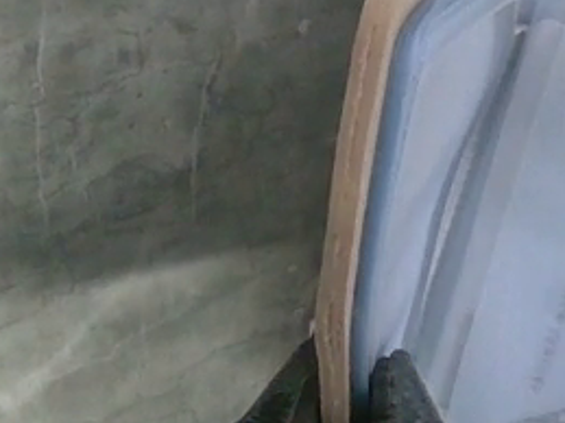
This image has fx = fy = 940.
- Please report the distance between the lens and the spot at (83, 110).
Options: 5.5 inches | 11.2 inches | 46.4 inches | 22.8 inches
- 5.5 inches
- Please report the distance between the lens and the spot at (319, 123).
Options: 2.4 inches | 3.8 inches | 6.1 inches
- 6.1 inches
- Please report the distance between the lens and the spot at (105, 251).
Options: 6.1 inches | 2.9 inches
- 6.1 inches
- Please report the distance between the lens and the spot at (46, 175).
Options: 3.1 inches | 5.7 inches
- 5.7 inches
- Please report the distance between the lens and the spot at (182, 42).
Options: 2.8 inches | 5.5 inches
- 5.5 inches
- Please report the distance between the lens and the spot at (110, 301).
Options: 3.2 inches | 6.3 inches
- 6.3 inches
